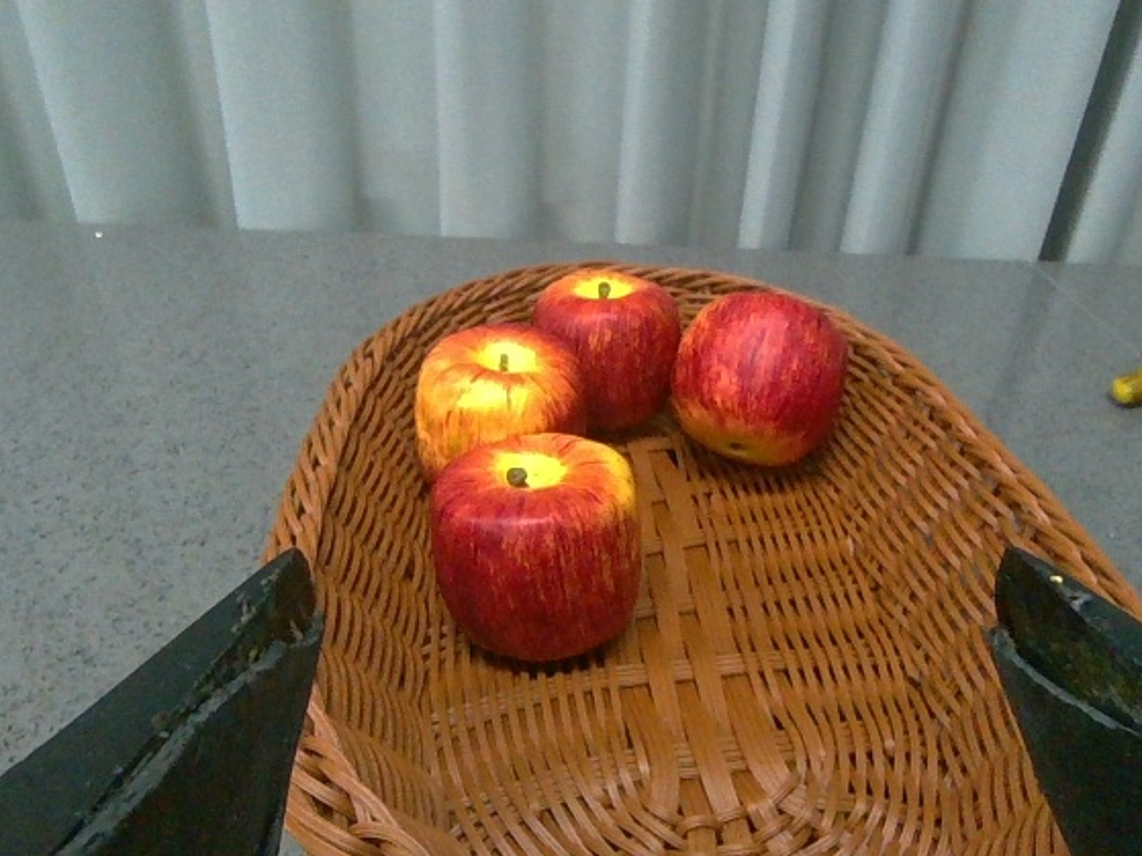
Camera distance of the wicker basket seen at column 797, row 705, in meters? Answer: 0.252
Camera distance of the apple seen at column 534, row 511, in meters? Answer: 0.236
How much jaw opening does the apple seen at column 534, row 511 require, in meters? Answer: 0.063
